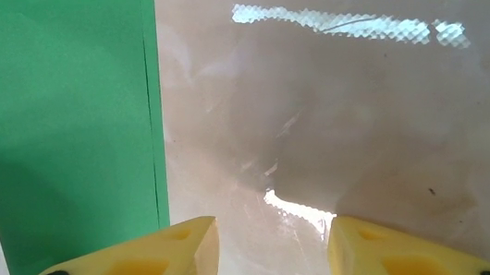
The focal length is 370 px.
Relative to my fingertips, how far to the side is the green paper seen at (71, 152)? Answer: Left: 66 mm
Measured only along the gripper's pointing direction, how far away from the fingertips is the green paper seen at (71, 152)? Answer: 29 mm
